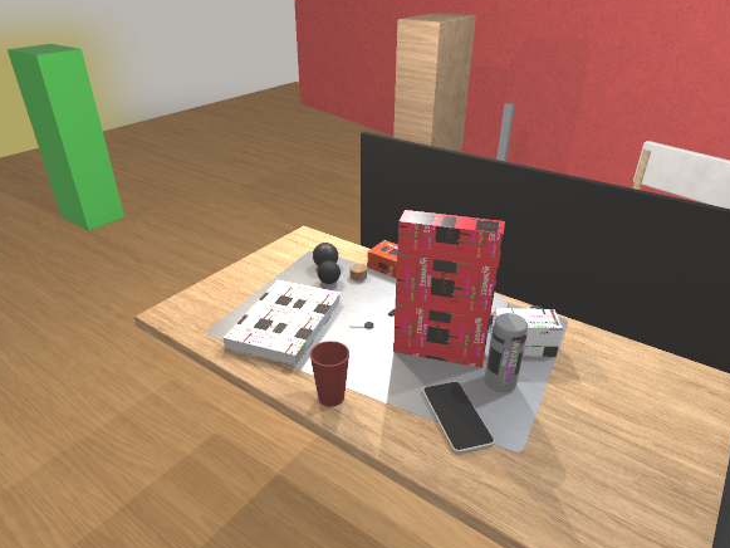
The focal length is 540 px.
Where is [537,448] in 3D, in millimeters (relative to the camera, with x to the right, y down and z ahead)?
(283, 286, 882)

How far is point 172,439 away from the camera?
1.88m

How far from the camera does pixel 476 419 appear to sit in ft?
3.03

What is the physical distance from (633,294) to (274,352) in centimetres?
94.5

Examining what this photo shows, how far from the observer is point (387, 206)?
1758mm

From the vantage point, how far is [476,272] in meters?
0.95

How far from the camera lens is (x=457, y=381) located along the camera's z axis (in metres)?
1.02

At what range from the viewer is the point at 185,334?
1.13m

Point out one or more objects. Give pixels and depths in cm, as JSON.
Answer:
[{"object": "jar", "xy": [505, 352], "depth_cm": 93.7}, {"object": "cup", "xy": [329, 375], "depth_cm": 90.8}, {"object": "book", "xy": [283, 322], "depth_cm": 112.7}, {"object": "box", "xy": [445, 285], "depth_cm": 97.7}]

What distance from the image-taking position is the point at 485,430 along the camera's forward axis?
90.2 centimetres

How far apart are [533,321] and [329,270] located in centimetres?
47.8

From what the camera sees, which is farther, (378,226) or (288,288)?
(378,226)

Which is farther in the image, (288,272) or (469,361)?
(288,272)

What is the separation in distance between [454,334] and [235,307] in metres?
0.51

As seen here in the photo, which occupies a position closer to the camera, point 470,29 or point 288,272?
point 288,272

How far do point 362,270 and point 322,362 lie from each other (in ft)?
1.29

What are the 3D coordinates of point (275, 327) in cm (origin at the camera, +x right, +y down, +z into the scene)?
(-18.7, 11.2, 111.2)

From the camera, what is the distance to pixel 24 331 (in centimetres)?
240.4
